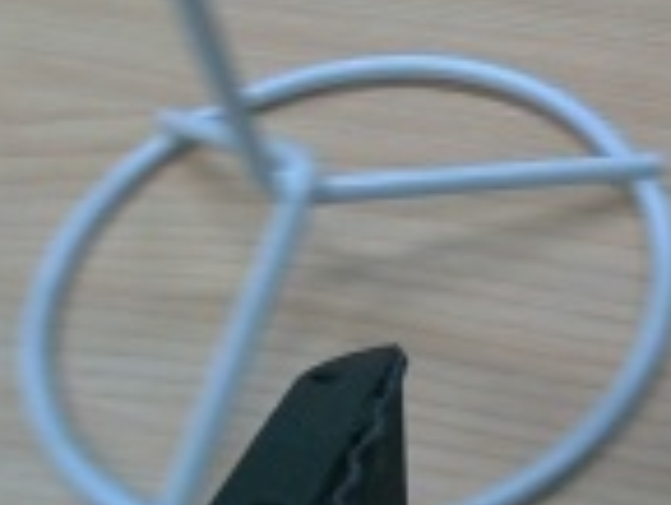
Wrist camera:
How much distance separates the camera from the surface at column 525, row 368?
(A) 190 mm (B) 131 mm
A
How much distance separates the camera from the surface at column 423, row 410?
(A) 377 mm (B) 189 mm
B
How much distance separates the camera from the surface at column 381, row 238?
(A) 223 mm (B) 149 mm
A
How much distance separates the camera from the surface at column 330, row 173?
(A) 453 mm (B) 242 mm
B
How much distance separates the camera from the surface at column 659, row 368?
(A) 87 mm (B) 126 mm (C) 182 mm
C
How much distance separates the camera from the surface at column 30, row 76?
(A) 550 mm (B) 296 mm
B
